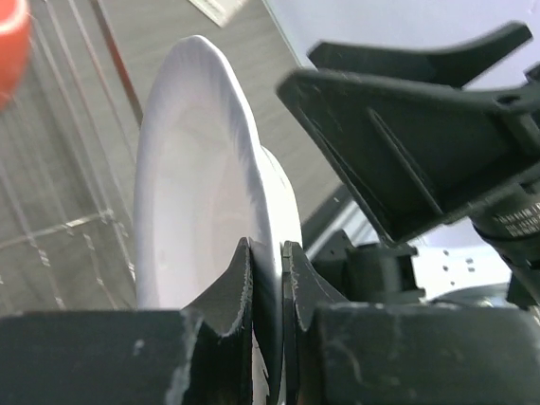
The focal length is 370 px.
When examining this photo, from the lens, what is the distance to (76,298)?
327 mm

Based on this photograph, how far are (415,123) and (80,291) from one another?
1.030 ft

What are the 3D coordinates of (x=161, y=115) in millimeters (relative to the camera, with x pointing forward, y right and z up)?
(214, -62, 50)

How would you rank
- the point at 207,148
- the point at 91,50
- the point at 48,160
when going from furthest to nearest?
1. the point at 91,50
2. the point at 48,160
3. the point at 207,148

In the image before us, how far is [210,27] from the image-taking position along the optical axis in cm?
51.4

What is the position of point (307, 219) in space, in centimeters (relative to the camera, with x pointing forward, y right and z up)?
(54.7, 5.5, -2.5)

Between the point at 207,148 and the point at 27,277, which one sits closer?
the point at 207,148

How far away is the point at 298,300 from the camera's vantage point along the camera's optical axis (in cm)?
8.7

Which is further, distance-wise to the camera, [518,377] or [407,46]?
[407,46]

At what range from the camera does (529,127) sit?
118 mm

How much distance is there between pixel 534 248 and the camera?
7.03 inches

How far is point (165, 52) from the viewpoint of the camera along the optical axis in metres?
0.453

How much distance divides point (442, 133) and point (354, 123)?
32mm

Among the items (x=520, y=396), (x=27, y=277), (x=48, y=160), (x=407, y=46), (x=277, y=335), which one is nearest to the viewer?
(x=520, y=396)

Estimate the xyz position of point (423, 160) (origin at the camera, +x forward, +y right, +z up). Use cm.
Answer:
(14.1, 5.9, 1.6)

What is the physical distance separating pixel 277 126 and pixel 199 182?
0.355m

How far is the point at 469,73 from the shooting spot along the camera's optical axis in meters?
0.209

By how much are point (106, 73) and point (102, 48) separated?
2.9cm

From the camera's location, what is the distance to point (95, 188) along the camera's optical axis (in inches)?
14.22

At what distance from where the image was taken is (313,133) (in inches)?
5.83

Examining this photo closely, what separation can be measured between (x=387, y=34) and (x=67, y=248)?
54.1cm

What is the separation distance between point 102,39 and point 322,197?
0.360 m

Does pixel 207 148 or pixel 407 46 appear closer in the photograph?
pixel 207 148
